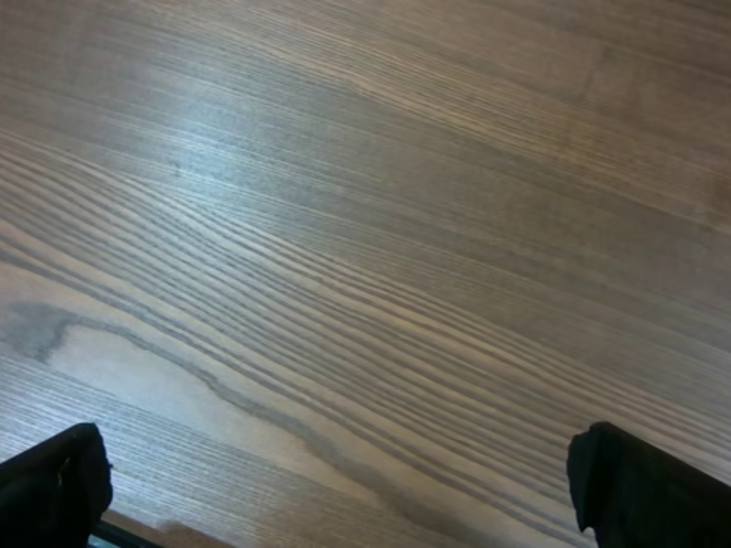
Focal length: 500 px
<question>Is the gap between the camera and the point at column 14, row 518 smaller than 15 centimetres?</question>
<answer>Yes</answer>
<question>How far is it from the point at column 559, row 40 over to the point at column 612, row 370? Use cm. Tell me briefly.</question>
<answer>Looks like 24.4 centimetres.</answer>
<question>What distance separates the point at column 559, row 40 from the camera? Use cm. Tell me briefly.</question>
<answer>Looks like 37.1 centimetres.</answer>
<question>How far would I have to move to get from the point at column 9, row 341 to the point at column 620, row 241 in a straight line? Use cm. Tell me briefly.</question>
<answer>Close to 45.0 centimetres.</answer>
